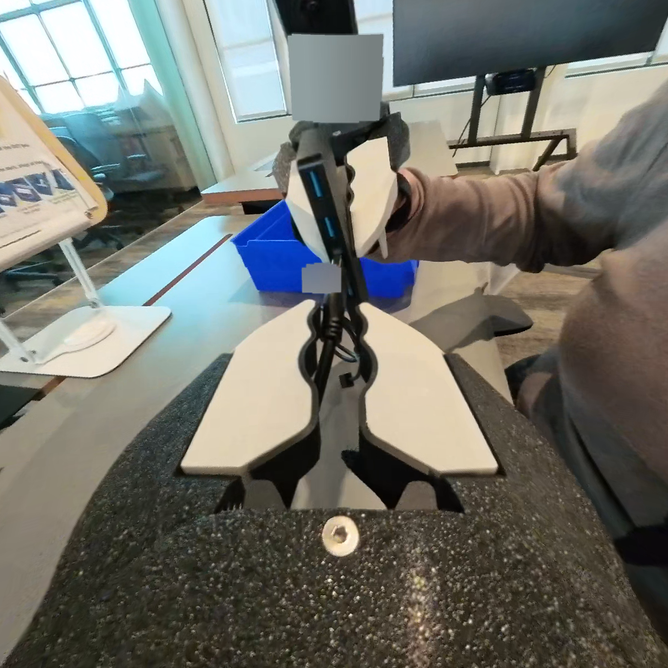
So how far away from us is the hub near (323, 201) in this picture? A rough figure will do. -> 12 cm
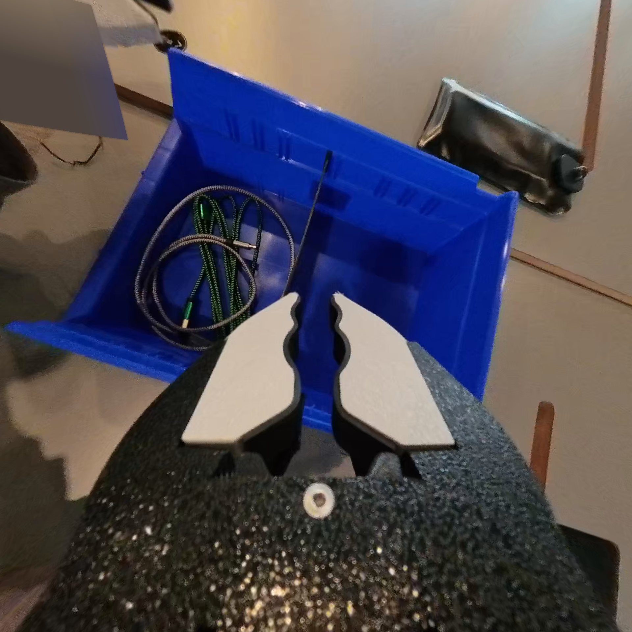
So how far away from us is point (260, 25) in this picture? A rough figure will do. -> 32 cm
